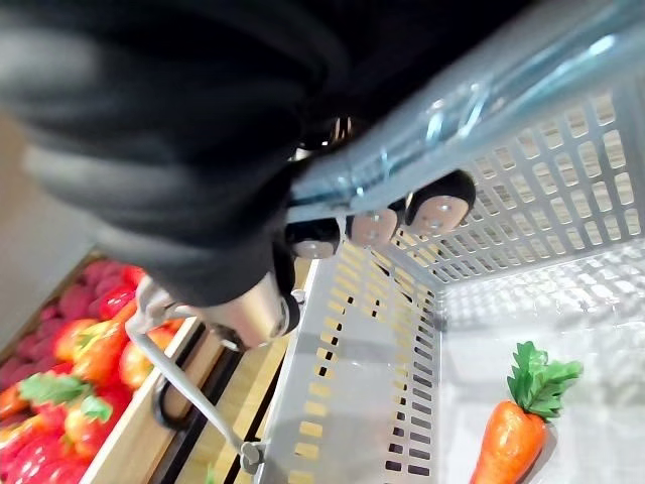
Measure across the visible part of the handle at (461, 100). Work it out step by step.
Real size ≈ 1.6 cm
Endpoints: (444, 69), (487, 147)
Apparent size = sqrt((487 - 444)^2 + (147 - 69)^2) = 89 px
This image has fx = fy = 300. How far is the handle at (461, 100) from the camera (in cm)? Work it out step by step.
Distance = focal length * real size / apparent size = 300 * 1.6 / 89 = 5.4 cm
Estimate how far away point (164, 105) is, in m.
0.04
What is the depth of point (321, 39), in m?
0.05
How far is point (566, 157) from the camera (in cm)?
20.1
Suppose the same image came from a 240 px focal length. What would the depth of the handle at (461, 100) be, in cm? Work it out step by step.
Distance = focal length * real size / apparent size = 240 * 1.6 / 89 = 4.3 cm
